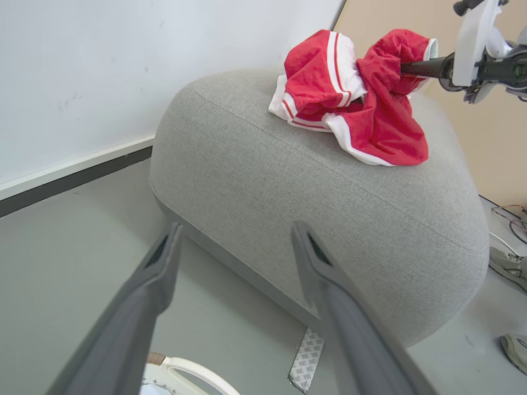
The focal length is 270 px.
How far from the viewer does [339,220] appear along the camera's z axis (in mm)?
375

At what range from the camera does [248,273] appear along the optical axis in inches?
19.31

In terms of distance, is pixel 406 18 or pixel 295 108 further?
pixel 406 18

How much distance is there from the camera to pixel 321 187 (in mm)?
379

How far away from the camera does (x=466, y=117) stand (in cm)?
143.1

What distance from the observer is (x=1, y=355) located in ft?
1.01

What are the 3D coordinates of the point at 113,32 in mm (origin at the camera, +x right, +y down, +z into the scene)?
(-285, -316, 480)

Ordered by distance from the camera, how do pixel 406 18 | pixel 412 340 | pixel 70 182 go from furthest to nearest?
pixel 406 18, pixel 70 182, pixel 412 340

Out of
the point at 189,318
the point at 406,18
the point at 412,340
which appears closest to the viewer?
the point at 412,340

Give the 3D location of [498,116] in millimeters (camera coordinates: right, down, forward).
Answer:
(1120, -390, 1377)

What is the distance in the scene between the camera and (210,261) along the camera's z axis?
1.897 ft

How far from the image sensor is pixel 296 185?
1.262 ft

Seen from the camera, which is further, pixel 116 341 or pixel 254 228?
pixel 254 228

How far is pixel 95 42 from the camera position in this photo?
0.46 meters

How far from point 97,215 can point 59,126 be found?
0.20m

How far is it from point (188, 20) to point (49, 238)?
0.58m

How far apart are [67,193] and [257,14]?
76.9cm

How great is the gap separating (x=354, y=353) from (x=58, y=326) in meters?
0.48

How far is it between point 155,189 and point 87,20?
318 mm

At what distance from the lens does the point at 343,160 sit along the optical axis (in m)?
0.39

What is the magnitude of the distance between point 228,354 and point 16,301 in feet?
1.18

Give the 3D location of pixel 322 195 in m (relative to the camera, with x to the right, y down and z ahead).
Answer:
(0.080, -0.001, 0.378)

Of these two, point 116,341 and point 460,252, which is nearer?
point 116,341
